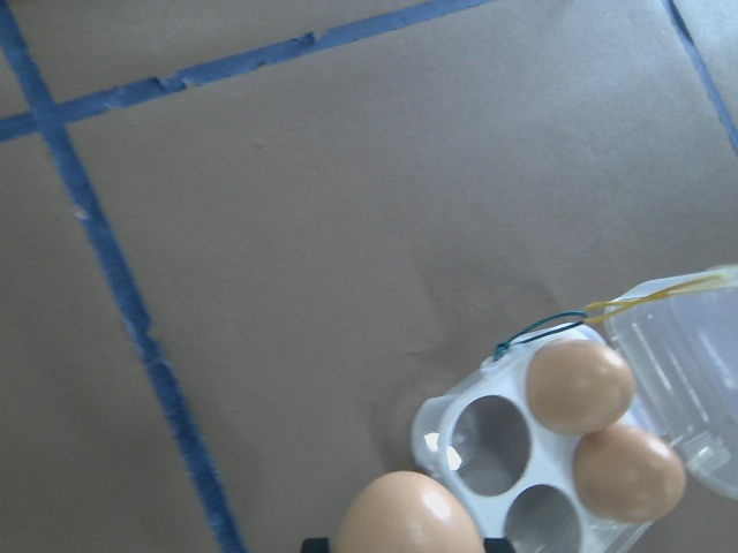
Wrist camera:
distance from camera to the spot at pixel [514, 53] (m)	0.32
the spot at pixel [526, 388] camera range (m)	0.25
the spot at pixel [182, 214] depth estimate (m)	0.24
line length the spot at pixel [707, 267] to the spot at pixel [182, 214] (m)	0.32
